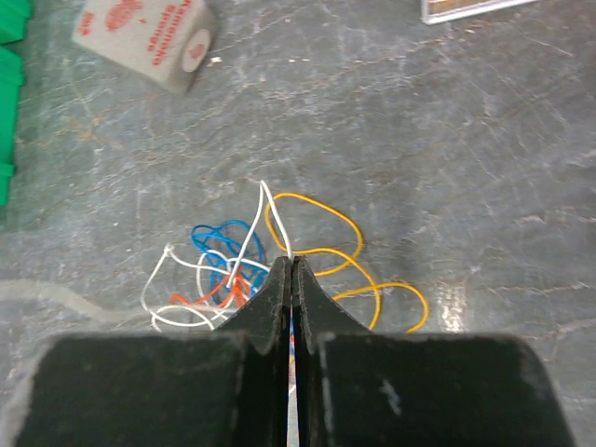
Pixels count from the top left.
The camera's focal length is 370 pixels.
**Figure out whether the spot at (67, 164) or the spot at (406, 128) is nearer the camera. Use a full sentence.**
Of the spot at (406, 128) and the spot at (67, 164), the lower depth value goes to the spot at (406, 128).

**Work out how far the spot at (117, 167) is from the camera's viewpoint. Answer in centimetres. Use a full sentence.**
Measured from the camera, the spot at (117, 167) is 30.3 centimeters away.

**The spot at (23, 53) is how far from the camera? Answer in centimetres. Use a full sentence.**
The estimated depth of the spot at (23, 53) from the camera is 35.4 centimeters.

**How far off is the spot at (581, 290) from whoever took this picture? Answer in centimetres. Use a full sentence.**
The estimated depth of the spot at (581, 290) from the camera is 19.7 centimeters.

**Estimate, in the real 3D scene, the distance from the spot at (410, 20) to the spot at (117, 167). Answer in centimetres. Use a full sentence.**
distance from the spot at (410, 20) to the spot at (117, 167) is roughly 25.1 centimeters

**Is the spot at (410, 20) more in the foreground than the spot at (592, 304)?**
No.

